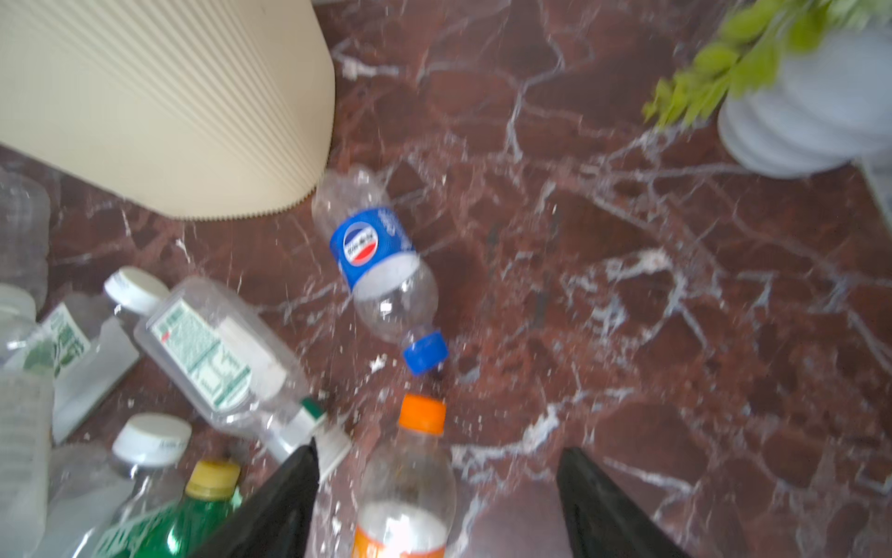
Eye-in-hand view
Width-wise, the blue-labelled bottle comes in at 5.2 centimeters.
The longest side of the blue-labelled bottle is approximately 15.2 centimeters.
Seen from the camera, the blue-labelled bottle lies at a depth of 21.4 centimeters.
